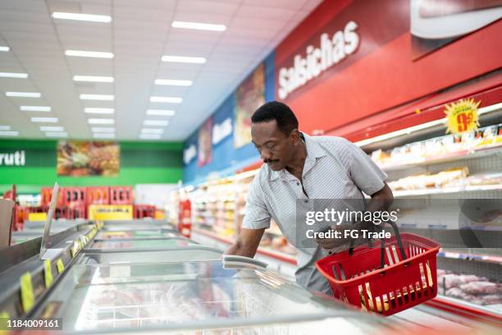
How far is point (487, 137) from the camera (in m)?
3.59
